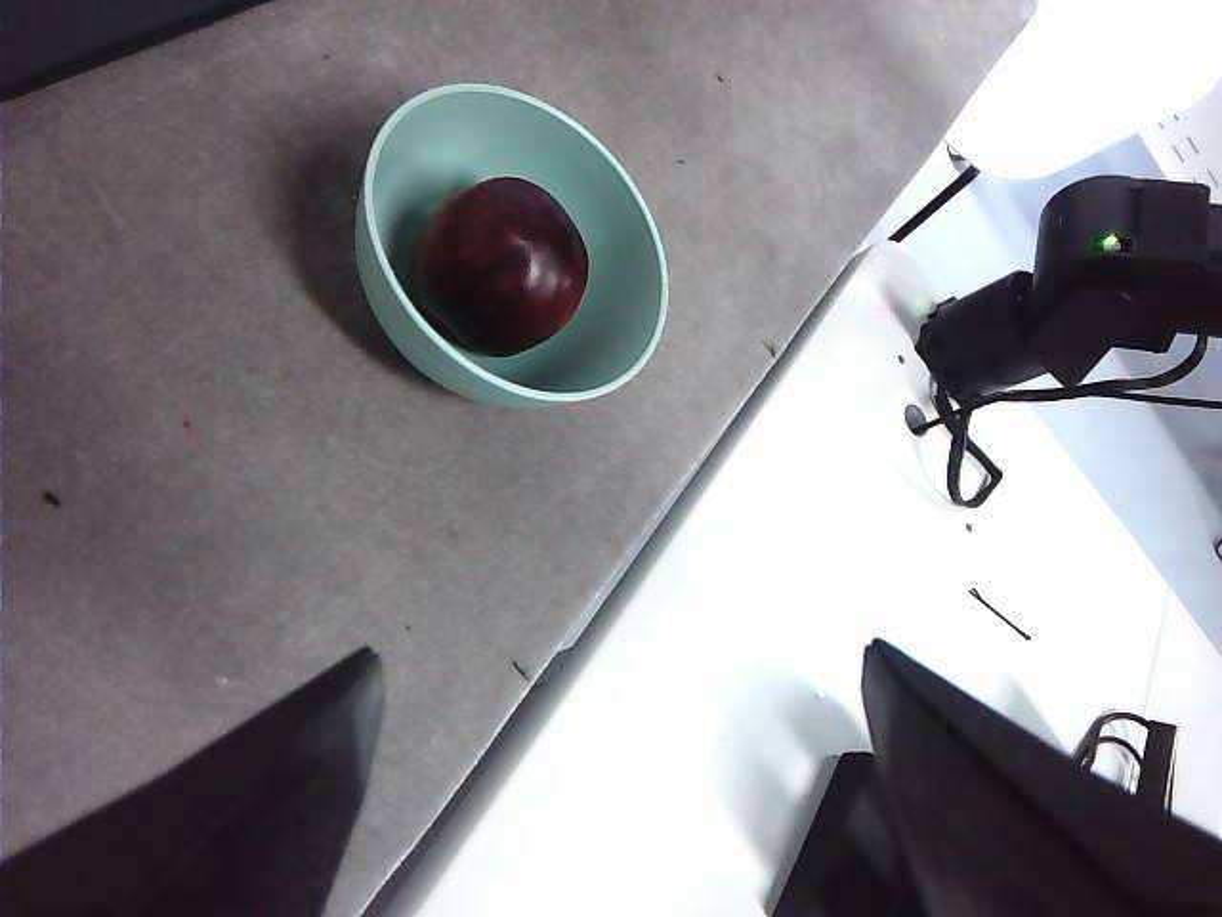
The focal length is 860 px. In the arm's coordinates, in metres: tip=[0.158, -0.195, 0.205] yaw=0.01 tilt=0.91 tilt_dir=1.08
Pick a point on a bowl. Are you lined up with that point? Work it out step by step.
Bowl: pixel (632, 325)
Spot straight below the gripper: (316, 759)
Gap right in the image ≈ 0.087 m
Gap up in the image ≈ 0.157 m
Image right, in the arm's axes = (cos(yaw), sin(yaw)) = (cos(0.01), sin(0.01)) = (1.000, 0.010)
Image up, in the arm's axes = (-sin(yaw), cos(yaw)) = (-0.010, 1.000)
Move = gap right × image right + gap up × image up = 0.087 × (1.000, 0.010) + 0.157 × (-0.010, 1.000) = (0.085, 0.158) m
New position = tip + move = (0.158, -0.195) + (0.085, 0.158) = (0.243, -0.037) m
Distance to move = √(0.085² + 0.158²) = 0.179 m
Lined up (within 0.02 m)? 0.179 ≥ 0.02, so no
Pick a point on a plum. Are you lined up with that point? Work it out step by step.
Plum: pixel (501, 266)
Spot straight below the gripper: (316, 759)
Gap right in the image ≈ 0.027 m
Gap up in the image ≈ 0.157 m
Image right, in the arm's axes = (cos(yaw), sin(yaw)) = (cos(0.01), sin(0.01)) = (1.000, 0.010)
Image up, in the arm's axes = (-sin(yaw), cos(yaw)) = (-0.010, 1.000)
Move = gap right × image right + gap up × image up = 0.027 × (1.000, 0.010) + 0.157 × (-0.010, 1.000) = (0.025, 0.157) m
New position = tip + move = (0.158, -0.195) + (0.025, 0.157) = (0.183, -0.038) m
Distance to move = √(0.025² + 0.157²) = 0.159 m
Lined up (within 0.02 m)? 0.159 ≥ 0.02, so no
